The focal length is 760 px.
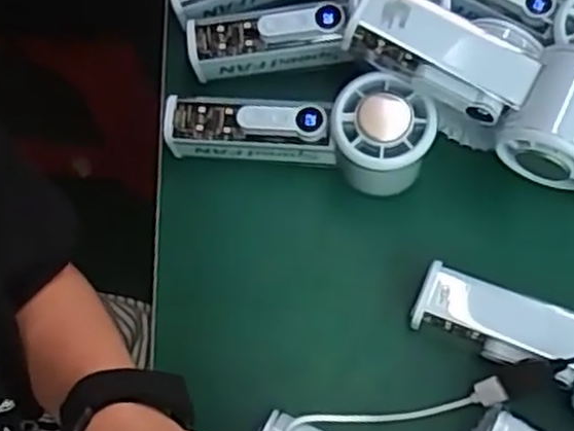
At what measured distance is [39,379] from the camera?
0.402 metres

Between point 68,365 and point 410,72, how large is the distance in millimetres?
240

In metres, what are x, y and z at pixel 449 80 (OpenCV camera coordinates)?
(0.085, -0.070, 0.402)

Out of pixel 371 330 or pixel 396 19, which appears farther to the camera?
pixel 371 330

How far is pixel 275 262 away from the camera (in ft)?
1.522

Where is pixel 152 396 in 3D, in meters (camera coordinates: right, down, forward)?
(-0.060, 0.081, 0.339)

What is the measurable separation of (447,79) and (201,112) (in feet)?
0.469

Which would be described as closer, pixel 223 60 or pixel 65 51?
pixel 223 60

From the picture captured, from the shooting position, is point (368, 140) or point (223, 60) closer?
point (368, 140)

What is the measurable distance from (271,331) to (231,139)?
116mm

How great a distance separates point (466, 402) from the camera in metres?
0.422

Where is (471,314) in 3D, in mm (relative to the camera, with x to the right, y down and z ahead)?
(102, 54, 417)

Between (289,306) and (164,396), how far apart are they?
0.133m

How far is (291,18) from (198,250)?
0.148 metres

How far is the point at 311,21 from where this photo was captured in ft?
1.482

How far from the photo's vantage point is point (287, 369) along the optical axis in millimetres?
447

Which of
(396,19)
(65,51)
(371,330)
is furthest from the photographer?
(65,51)

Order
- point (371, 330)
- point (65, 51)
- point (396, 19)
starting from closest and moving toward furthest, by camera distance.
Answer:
point (396, 19) → point (371, 330) → point (65, 51)

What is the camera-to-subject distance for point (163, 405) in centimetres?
34.0

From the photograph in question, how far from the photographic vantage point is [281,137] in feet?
1.439

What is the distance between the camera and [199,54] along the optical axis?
462 mm

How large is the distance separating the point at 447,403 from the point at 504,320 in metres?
0.057

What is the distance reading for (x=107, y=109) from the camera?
3.797 feet
